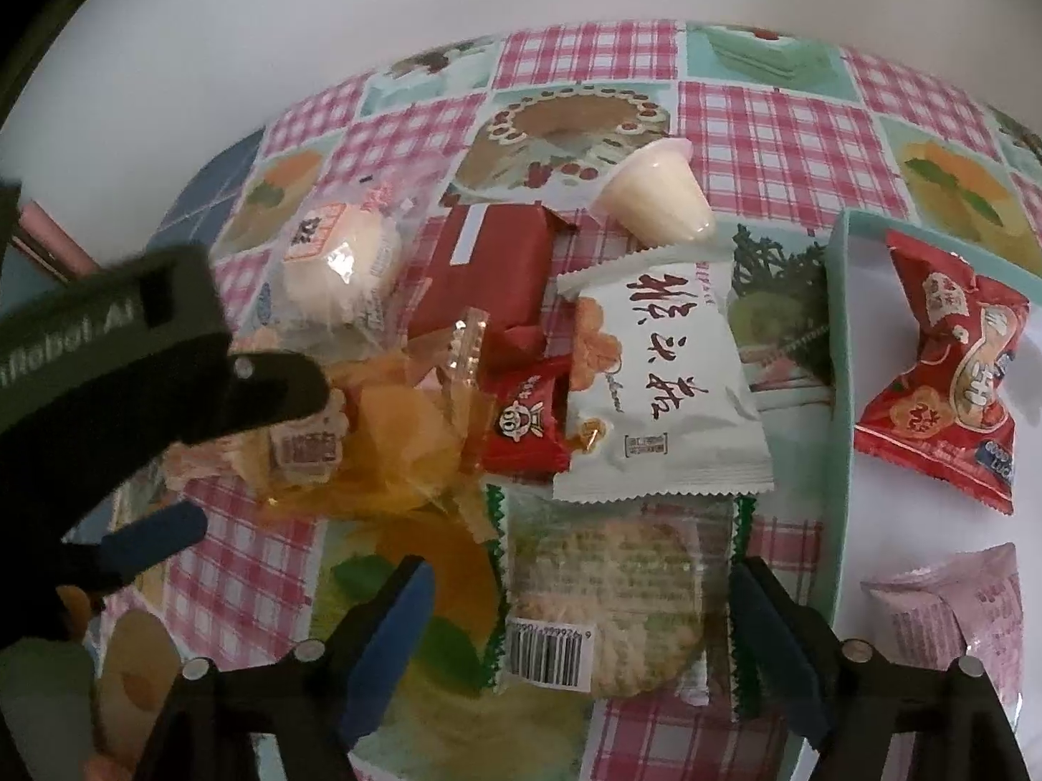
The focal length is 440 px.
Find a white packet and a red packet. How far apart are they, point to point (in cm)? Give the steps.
White packet: at (668, 415), depth ≈ 12.6 cm
Red packet: at (525, 441), depth ≈ 13.3 cm
Difference across the image ≈ 4.3 cm
Depth difference = 13.3 - 12.6 = 0.7 cm
Straight-line distance = √(difference across the image² + depth difference²) = √(4.3² + 0.7²) = 4.4 cm
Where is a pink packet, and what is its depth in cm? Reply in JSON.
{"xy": [935, 631], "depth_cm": 7.2}
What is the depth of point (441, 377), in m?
0.129
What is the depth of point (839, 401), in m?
0.118
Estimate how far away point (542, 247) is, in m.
0.152
